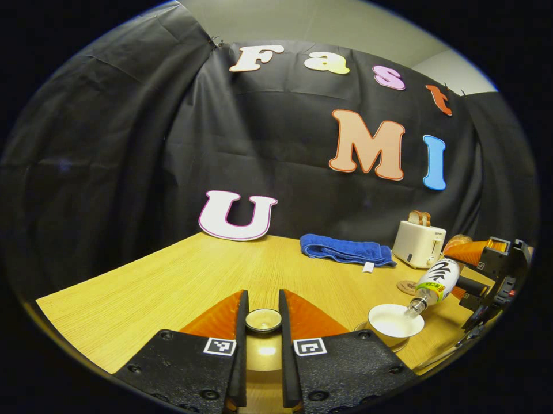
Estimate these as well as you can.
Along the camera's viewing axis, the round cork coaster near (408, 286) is 32.9 cm out.
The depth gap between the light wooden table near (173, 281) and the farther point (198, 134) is 45.3 cm.
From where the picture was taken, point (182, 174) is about 68.3 cm away.
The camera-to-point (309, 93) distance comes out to 67.7 cm.
